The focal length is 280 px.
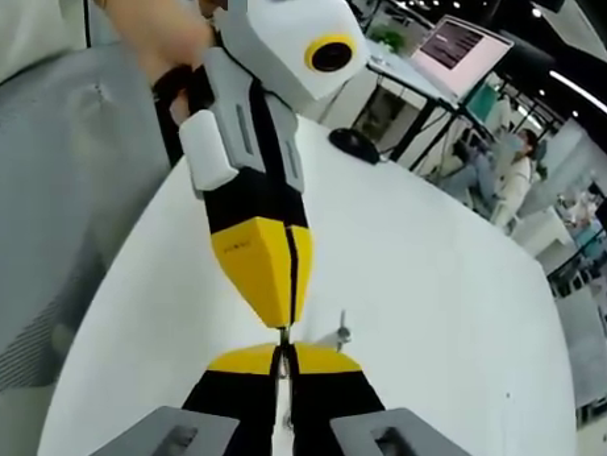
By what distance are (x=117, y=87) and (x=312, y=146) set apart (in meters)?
0.330

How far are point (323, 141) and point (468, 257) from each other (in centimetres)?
36.7

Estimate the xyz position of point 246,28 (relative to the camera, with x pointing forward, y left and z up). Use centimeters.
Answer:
(10.1, 2.3, 9.1)

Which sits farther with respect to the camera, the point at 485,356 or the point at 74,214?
the point at 485,356

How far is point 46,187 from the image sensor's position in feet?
0.523

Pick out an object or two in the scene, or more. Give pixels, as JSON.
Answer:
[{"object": "thin cotter pin", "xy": [285, 335]}]

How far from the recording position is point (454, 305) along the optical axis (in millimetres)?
381

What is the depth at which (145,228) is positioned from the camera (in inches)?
9.44

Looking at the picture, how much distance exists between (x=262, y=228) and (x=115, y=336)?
6.70 inches

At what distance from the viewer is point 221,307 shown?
0.756 ft

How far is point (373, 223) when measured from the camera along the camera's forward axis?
408mm

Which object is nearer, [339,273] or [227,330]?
[227,330]

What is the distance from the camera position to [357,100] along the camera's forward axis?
1.899 meters

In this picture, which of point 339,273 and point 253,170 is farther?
point 339,273

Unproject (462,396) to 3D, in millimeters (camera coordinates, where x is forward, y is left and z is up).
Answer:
(280, -219, -223)

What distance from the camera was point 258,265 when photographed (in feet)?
0.334

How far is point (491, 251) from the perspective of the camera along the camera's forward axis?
1.889 ft

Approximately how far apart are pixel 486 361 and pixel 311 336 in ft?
1.054
